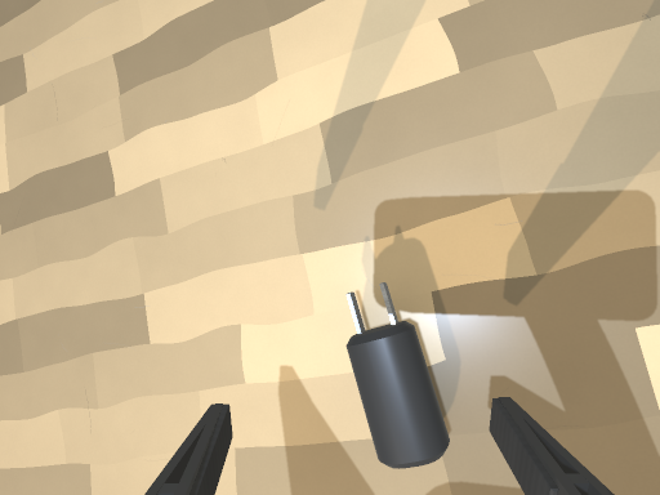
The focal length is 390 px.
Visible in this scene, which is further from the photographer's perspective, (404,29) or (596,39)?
(404,29)

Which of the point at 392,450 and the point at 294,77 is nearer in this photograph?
the point at 392,450

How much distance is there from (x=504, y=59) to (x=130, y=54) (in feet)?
0.585

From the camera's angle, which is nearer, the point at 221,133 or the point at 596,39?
the point at 596,39

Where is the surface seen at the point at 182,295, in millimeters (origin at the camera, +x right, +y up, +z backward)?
(-68, -22, -181)

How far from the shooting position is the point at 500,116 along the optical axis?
0.143 meters

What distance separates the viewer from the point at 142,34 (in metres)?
0.199

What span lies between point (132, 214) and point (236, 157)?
0.063 metres

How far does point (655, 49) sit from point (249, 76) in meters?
0.152

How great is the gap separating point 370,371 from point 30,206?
0.687ft

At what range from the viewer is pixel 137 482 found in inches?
7.15

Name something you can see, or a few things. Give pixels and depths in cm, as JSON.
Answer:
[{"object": "charger", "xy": [396, 391], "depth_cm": 12.5}]

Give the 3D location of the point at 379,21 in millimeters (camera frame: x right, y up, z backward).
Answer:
(20, 92, -160)

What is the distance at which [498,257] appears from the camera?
5.50 inches

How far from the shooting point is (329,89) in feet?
0.540

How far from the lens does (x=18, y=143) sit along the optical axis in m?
0.223

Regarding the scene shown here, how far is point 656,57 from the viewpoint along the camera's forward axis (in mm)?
129

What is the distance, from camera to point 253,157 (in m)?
0.174
